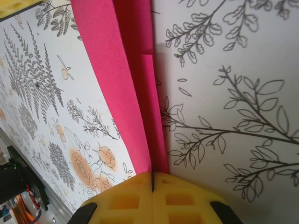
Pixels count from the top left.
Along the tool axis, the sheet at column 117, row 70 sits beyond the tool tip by 14 millimetres.
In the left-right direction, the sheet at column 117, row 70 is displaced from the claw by 16 millimetres left.
